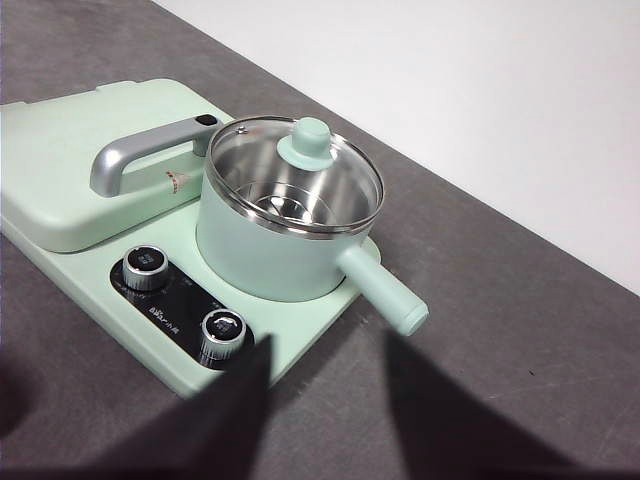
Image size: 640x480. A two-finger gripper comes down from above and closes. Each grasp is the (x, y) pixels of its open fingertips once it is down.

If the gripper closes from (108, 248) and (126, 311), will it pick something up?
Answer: No

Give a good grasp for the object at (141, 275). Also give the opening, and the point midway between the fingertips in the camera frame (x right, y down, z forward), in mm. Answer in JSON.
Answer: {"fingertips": [[110, 254], [171, 300]], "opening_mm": 66, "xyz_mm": [-148, 30, 359]}

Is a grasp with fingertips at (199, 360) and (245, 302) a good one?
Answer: No

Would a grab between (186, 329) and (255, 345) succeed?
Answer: Yes

